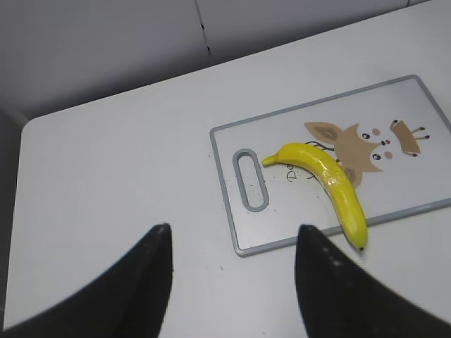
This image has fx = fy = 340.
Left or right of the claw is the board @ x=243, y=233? Right
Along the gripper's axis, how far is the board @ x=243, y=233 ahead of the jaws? ~33.8 centimetres
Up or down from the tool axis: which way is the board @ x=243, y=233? Down
